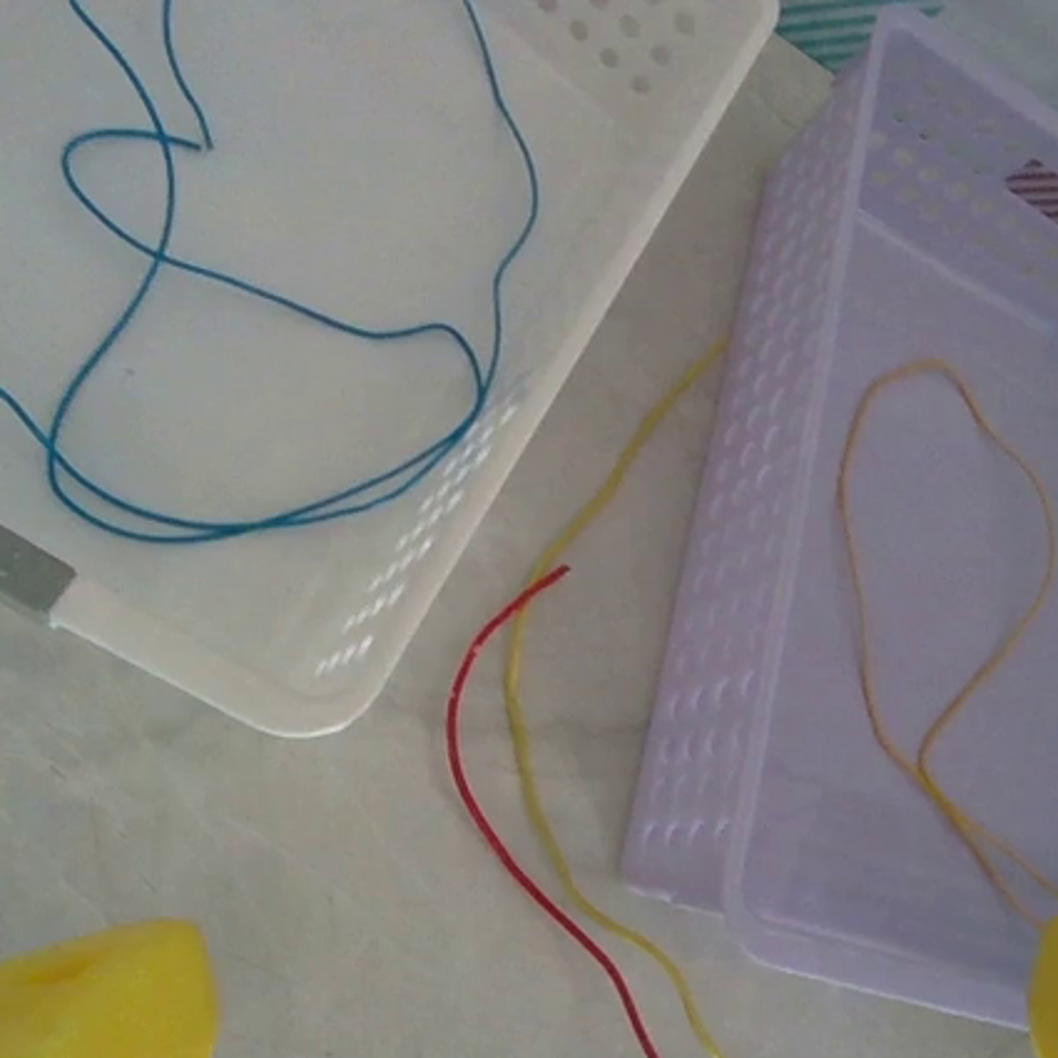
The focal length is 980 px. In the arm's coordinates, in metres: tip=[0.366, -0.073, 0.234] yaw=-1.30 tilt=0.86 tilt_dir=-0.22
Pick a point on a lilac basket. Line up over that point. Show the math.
Lilac basket: pixel (728, 623)
Spot straight below the gripper: (256, 911)
Error right in the picture ≈ 0.125 m
Error up in the picture ≈ 0.086 m
Picture right, in the arm's axes = (cos(yaw), sin(yaw)) = (cos(-1.30), sin(-1.30)) = (0.267, -0.964)
Picture up, in the arm's axes = (-sin(yaw), cos(yaw)) = (0.964, 0.267)
Move = error right × picture right + error up × picture up = 0.125 × (0.267, -0.964) + 0.086 × (0.964, 0.267) = (0.116, -0.098) m
New position = tip + move = (0.366, -0.073) + (0.116, -0.098) = (0.482, -0.171) m
Distance to move = √(0.116² + (-0.098)²) = 0.152 m
Lined up before the move (within 0.02 m)? 0.152 ≥ 0.02, so no
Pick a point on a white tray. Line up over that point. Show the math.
White tray: pixel (329, 150)
Spot straight below the gripper: (256, 911)
Error right in the picture ≈ 0.000 m
Error up in the picture ≈ 0.245 m
Picture right, in the arm's axes = (cos(yaw), sin(yaw)) = (cos(-1.30), sin(-1.30)) = (0.267, -0.964)
Picture up, in the arm's axes = (-sin(yaw), cos(yaw)) = (0.964, 0.267)
Move = error right × picture right + error up × picture up = 0.000 × (0.267, -0.964) + 0.245 × (0.964, 0.267) = (0.236, 0.065) m
New position = tip + move = (0.366, -0.073) + (0.236, 0.065) = (0.602, -0.008) m
Distance to move = √(0.236² + 0.065²) = 0.245 m
Lined up before the move (within 0.02 m)? 0.245 ≥ 0.02, so no
